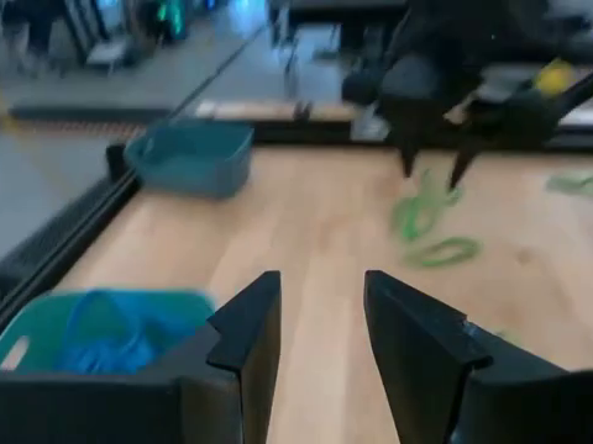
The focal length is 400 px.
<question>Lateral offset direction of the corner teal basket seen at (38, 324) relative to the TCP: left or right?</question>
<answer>Left</answer>
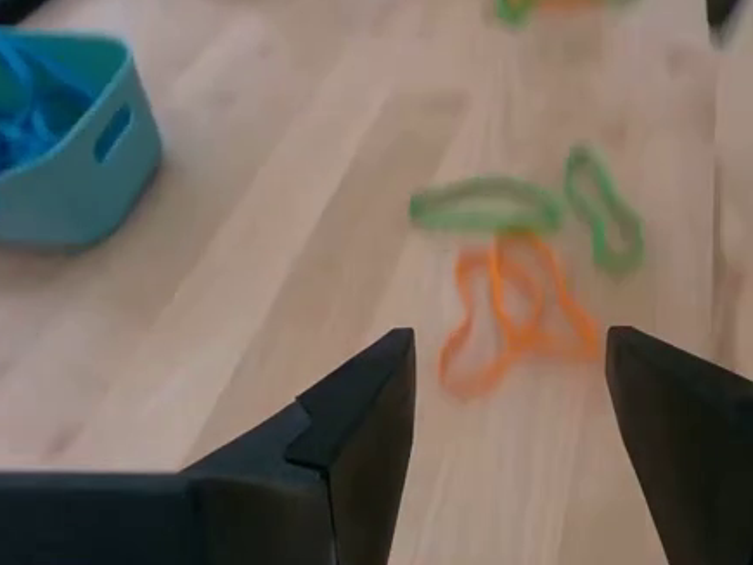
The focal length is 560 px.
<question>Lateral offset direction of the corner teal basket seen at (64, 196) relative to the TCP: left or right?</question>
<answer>Left</answer>
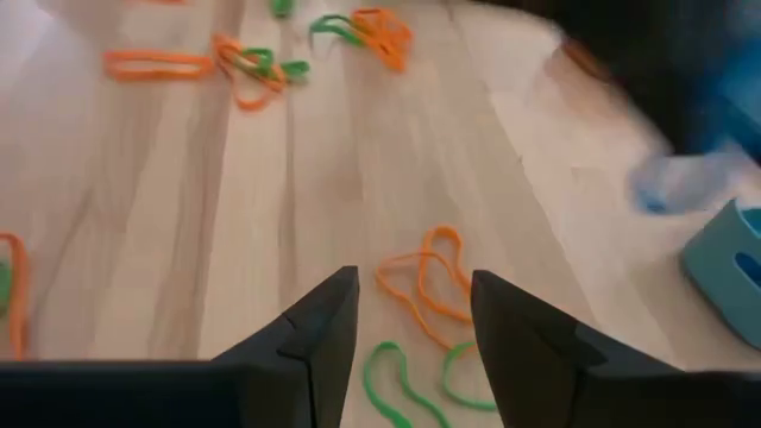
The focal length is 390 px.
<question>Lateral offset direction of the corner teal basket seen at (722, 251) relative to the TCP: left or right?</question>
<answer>Right</answer>
